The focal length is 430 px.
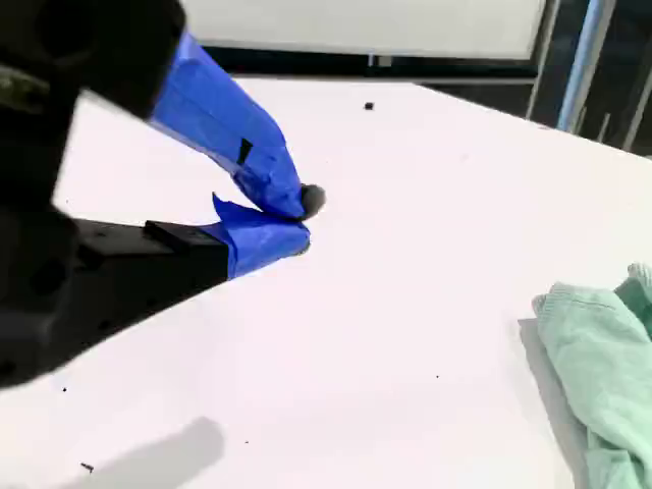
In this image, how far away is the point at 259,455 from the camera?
0.450 feet

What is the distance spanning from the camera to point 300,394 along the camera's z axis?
16.1cm

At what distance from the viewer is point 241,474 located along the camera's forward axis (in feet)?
0.43

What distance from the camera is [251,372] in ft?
0.56

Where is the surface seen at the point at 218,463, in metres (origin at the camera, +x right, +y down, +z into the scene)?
(-0.039, 0.075, 0.134)

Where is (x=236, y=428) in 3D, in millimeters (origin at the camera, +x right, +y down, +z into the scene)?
(-37, 70, 146)

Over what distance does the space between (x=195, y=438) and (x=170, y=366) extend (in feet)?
0.12

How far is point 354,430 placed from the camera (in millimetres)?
148

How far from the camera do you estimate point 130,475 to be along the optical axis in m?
0.13

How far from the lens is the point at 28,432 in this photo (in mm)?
139

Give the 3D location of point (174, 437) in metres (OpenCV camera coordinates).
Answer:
(-0.055, 0.070, 0.141)

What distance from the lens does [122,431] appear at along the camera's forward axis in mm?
142

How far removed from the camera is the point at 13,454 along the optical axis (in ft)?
0.43
